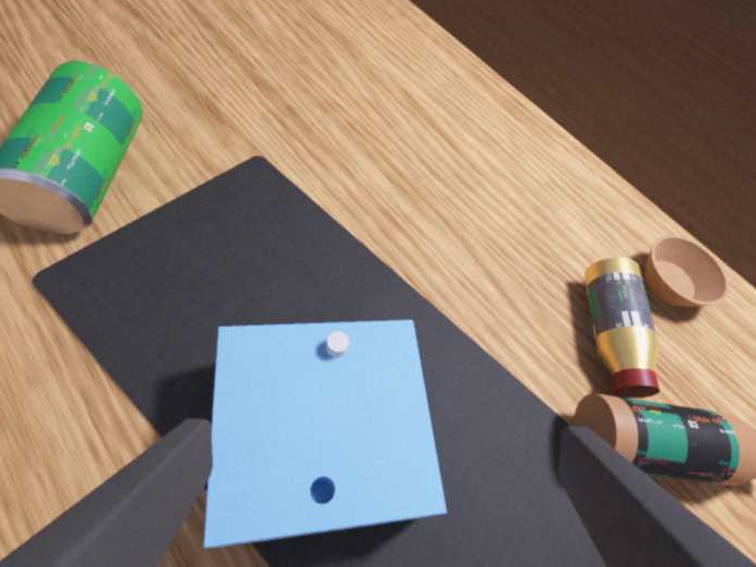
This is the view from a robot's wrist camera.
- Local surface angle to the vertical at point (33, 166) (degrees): 75
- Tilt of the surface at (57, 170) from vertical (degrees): 54
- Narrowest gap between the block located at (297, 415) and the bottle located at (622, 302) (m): 0.16
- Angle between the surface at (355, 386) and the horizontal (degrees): 0
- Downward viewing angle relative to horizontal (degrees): 58
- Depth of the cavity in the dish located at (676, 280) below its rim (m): 0.02
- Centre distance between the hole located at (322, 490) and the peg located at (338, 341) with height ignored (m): 0.08
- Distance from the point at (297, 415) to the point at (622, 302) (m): 0.27
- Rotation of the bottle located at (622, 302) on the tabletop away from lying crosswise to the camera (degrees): 84
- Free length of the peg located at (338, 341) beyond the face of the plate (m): 0.01
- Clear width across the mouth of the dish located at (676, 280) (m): 0.07
